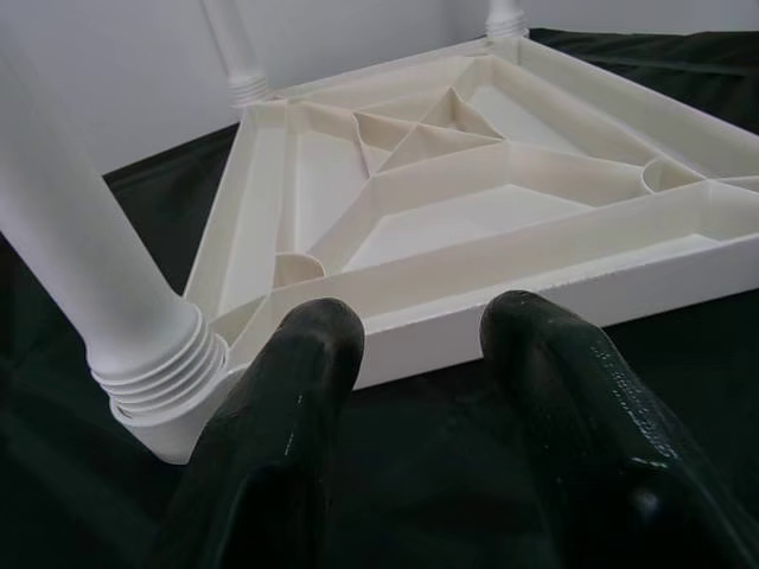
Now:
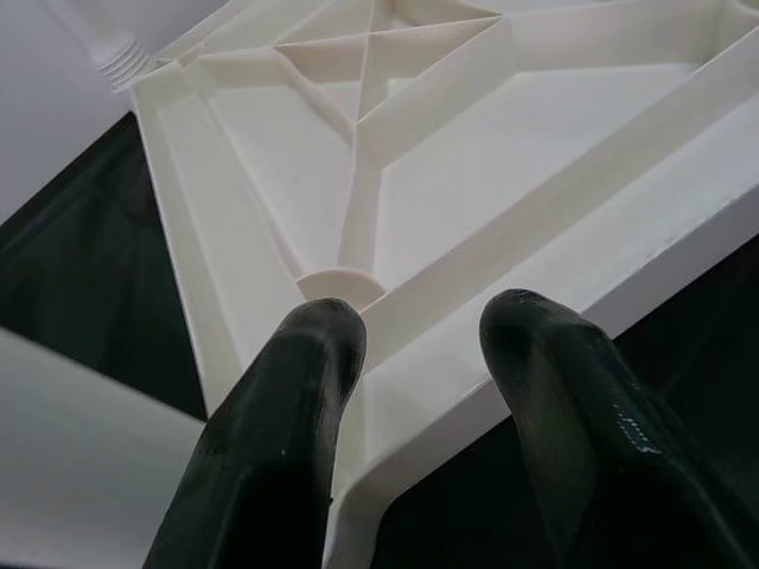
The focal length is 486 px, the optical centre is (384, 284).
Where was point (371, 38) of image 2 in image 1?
[417, 127]
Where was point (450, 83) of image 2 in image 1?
[451, 171]
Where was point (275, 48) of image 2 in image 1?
[354, 113]
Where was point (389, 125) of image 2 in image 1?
[399, 184]
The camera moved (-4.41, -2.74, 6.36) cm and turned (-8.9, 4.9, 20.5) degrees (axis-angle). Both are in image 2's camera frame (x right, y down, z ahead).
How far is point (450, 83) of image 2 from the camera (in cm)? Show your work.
Match in image 1: (451, 171)
Lens distortion: small
With the camera's turn undone = (451, 171) rotated by (8.9, -4.9, -20.5) degrees = (353, 80)
Shift in x = 353 − 450 = -97 px
Pixels from centre = 353 − 384 = -31 px
Depth = (focal length × move right − pixels from centre × move ahead) ÷ shift = (486 × (-4.41) − (-31) × 6.36) ÷ (-97) = (-2143.26 − (-197.16)) ÷ (-97) = -1946.1 ÷ (-97) = 20.1 cm
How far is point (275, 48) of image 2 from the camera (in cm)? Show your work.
Match in image 1: (354, 113)
Lens distortion: small
With the camera's turn undone = (354, 113) rotated by (8.9, -4.9, -20.5) degrees = (232, 52)
Shift in x = 232 − 275 = -43 px
Pixels from centre = 232 − 384 = -152 px
Depth = (focal length × move right − pixels from centre × move ahead) ÷ shift = (486 × (-4.41) − (-152) × 6.36) ÷ (-43) = (-2143.26 − (-966.72)) ÷ (-43) = -1176.54 ÷ (-43) = 27.4 cm
